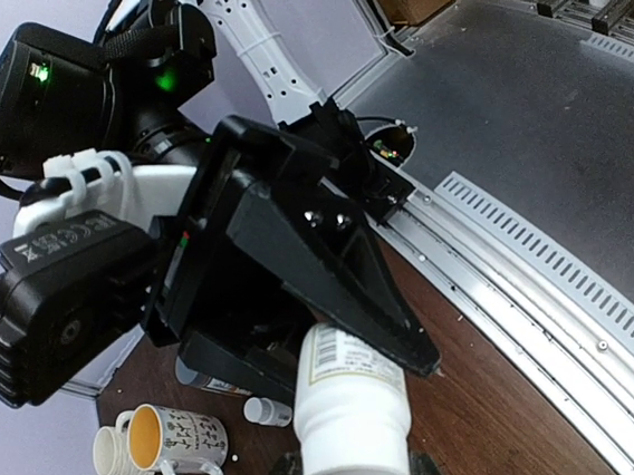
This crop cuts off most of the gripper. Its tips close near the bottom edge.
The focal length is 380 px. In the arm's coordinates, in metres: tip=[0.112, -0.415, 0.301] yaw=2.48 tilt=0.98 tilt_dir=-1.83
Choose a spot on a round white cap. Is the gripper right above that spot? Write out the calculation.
Round white cap: pixel (356, 463)
Where the gripper would land: (354, 473)
Gap right in the image ≈ 0.008 m
Gap up in the image ≈ 0.004 m
Image right, in the arm's axes = (cos(yaw), sin(yaw)) = (cos(2.48), sin(2.48)) = (-0.789, 0.614)
Image up, in the arm's axes = (-sin(yaw), cos(yaw)) = (-0.614, -0.789)
Move = gap right × image right + gap up × image up = 0.008 × (-0.789, 0.614) + 0.004 × (-0.614, -0.789) = (-0.009, 0.002) m
Goal = tip + move = (0.112, -0.415) + (-0.009, 0.002) = (0.103, -0.413) m
Distance to move = √((-0.009)² + 0.002²) = 0.009 m
Lined up (within 0.02 m)? 0.009 < 0.02, so yes
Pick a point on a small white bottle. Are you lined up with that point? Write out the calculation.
Small white bottle: pixel (262, 412)
Where the gripper would land: (354, 473)
Gap right in the image ≈ -0.252 m
Gap up in the image ≈ 0.044 m
Image right, in the arm's axes = (cos(yaw), sin(yaw)) = (cos(2.48), sin(2.48)) = (-0.789, 0.614)
Image up, in the arm's axes = (-sin(yaw), cos(yaw)) = (-0.614, -0.789)
Move = gap right × image right + gap up × image up = -0.252 × (-0.789, 0.614) + 0.044 × (-0.614, -0.789) = (0.172, -0.189) m
Goal = tip + move = (0.112, -0.415) + (0.172, -0.189) = (0.284, -0.604) m
Distance to move = √(0.172² + (-0.189)²) = 0.256 m
Lined up (within 0.02 m)? 0.256 ≥ 0.02, so no
